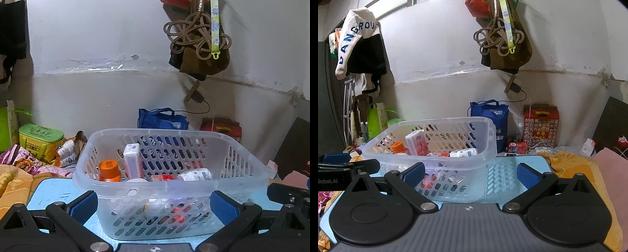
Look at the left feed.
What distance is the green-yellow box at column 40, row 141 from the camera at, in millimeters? roughly 849 mm
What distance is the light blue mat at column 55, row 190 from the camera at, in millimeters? roughly 334 mm
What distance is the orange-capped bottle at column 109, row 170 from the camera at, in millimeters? roughly 287 mm
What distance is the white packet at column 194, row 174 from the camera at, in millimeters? roughly 354 mm
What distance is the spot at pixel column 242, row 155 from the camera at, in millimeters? roughly 307 mm
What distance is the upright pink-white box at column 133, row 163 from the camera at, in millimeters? roughly 311 mm
